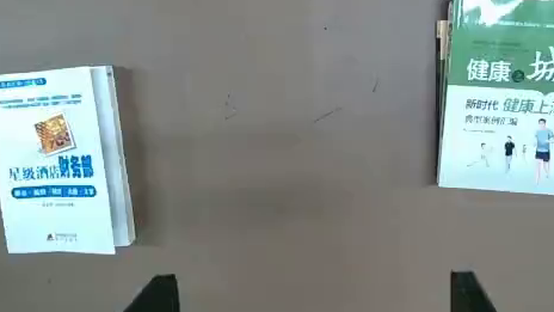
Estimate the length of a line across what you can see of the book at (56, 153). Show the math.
Real span ≈ 23.3 cm
Opposite edges: (45, 70), (69, 251)
Apparent span = √((69 − 45)² + (251 − 70)²) = 183 px
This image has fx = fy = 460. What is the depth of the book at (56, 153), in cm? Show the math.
Distance = focal length × real span / apparent span = 460 × 23.3 / 183 = 58.6 cm
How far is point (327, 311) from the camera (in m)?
0.63
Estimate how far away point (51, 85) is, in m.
0.57
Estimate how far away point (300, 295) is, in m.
0.63
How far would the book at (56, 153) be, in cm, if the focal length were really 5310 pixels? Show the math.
Distance = focal length × real span / apparent span = 5310 × 23.3 / 183 = 676.1 cm
